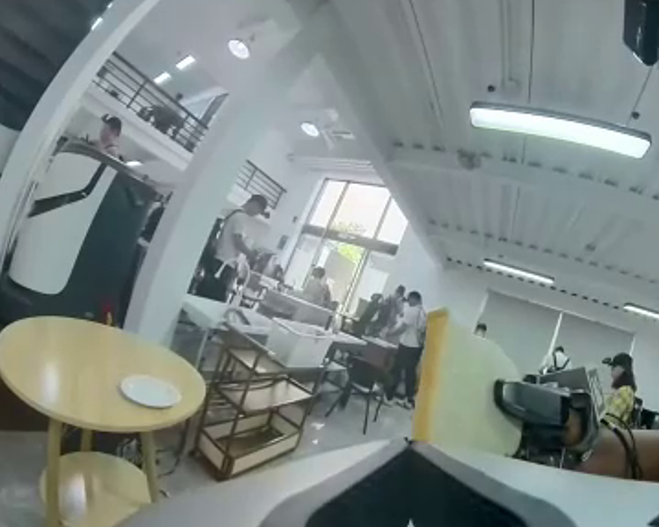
estimated depth of point [536, 276]: 3.32 m
farther from lens, point [652, 199] or point [424, 241]: point [424, 241]
camera range to point [443, 298]: 4.29 m
depth to point [564, 92]: 1.26 m
point [593, 239] range from camera: 2.33 m
point [278, 388] distance from lens: 1.65 m
Euclidean point [593, 239]–point [278, 388]: 3.63 m
